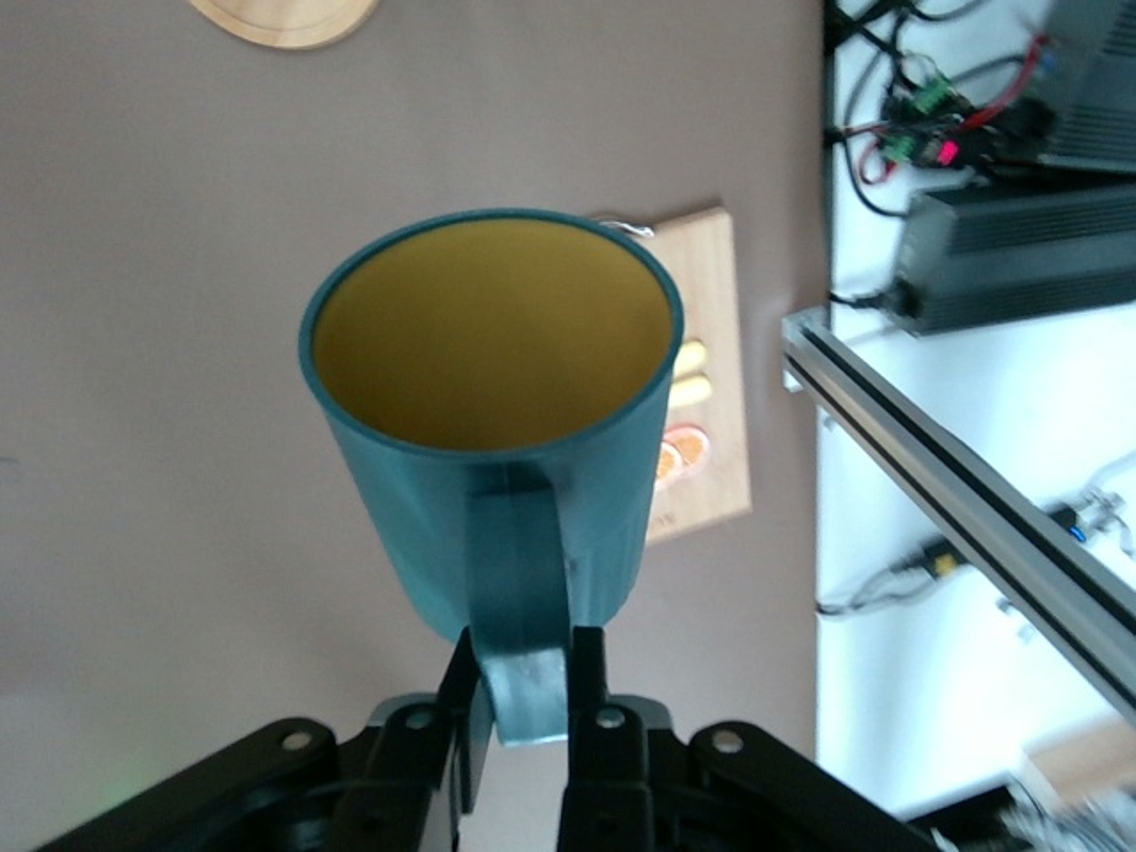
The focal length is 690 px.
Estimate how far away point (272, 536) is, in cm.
63.2
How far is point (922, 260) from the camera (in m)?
0.599
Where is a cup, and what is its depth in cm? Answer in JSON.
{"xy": [487, 354], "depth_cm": 20.3}
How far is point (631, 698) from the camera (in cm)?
13.2
